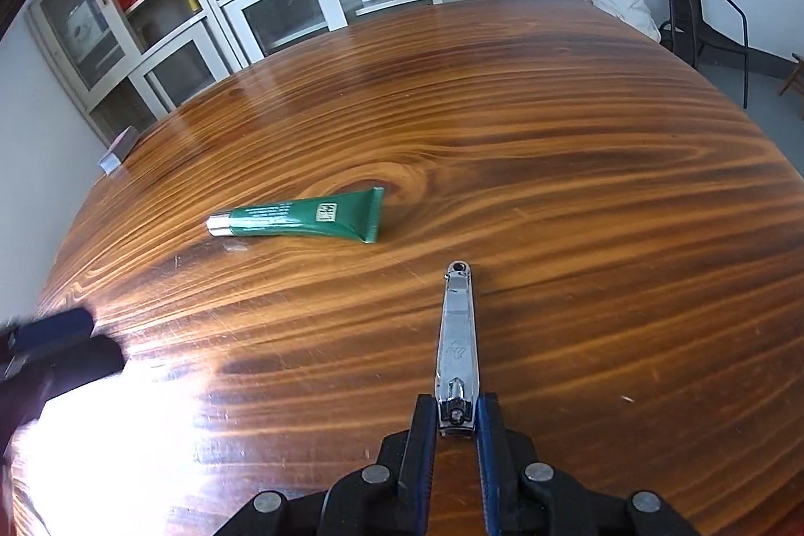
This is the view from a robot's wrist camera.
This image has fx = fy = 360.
[request] In the real world, how wide is the silver nail clipper at (456, 336) (m)? Answer in JSON.
[reply] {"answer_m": 0.015}
[request] please estimate depth for the silver nail clipper at (456, 336)
Measure in m. Answer in JSON.
[reply] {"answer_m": 0.133}
